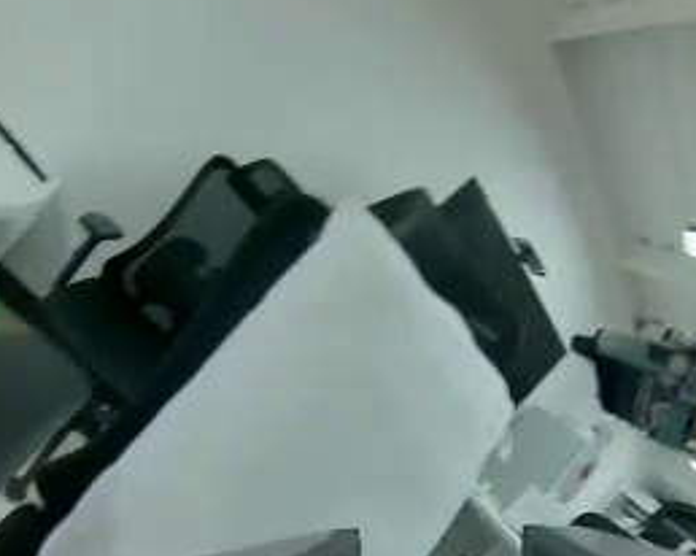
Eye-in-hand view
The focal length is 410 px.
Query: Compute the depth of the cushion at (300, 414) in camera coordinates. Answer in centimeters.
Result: 37.9 centimeters.
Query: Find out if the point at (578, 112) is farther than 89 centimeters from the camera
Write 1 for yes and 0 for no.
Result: 1
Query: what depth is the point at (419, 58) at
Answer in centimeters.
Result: 175.6 centimeters.
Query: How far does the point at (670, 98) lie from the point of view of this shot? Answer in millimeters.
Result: 1636 millimeters.
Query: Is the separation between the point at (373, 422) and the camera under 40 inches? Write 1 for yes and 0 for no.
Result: 1
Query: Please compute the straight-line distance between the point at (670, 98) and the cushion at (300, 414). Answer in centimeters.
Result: 235.3 centimeters.
